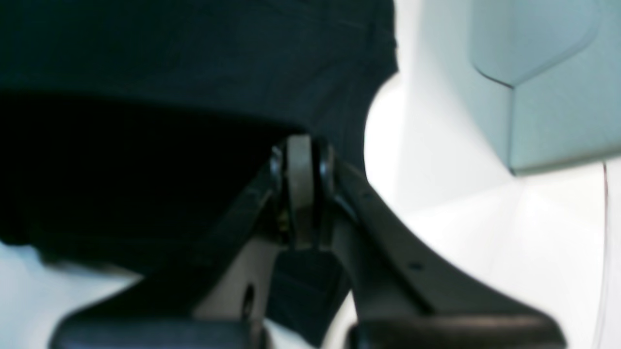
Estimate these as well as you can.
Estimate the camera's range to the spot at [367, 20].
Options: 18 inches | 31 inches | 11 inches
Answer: 11 inches
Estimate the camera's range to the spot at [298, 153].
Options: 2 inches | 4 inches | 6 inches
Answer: 4 inches
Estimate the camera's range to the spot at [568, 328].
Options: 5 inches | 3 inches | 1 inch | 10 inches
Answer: 10 inches
